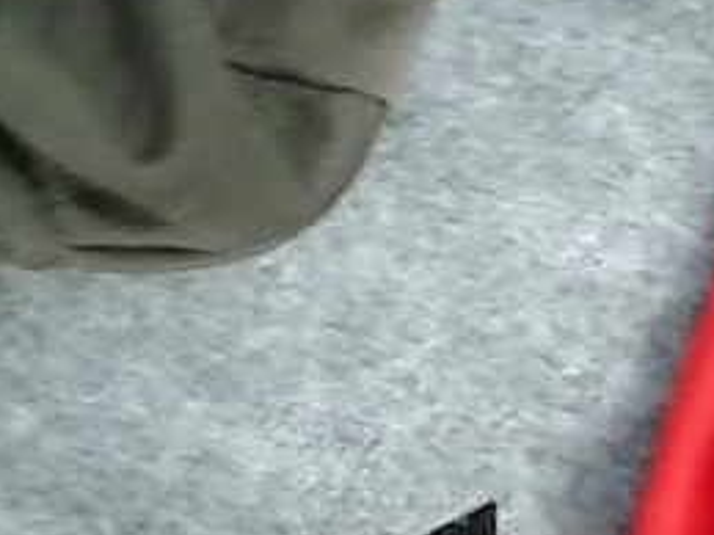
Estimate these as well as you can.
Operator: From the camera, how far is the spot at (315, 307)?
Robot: The camera is separated from the spot at (315, 307) by 17.7 cm.
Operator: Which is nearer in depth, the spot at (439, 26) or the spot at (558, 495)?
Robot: Checking the spot at (439, 26) against the spot at (558, 495), the one with less depth is the spot at (439, 26).
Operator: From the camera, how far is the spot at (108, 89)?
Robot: Along the camera's viewing axis, the spot at (108, 89) is 14.1 cm out.
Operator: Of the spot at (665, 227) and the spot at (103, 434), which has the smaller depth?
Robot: Between the spot at (665, 227) and the spot at (103, 434), the lens is nearest to the spot at (665, 227).
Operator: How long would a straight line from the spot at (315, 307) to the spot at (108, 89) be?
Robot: The vector from the spot at (315, 307) to the spot at (108, 89) has a length of 4.8 cm.
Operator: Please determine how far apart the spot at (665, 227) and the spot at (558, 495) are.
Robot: The estimated distance from the spot at (558, 495) to the spot at (665, 227) is 4.5 cm.
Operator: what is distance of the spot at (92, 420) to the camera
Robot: The spot at (92, 420) lies at roughly 19.0 cm from the camera.
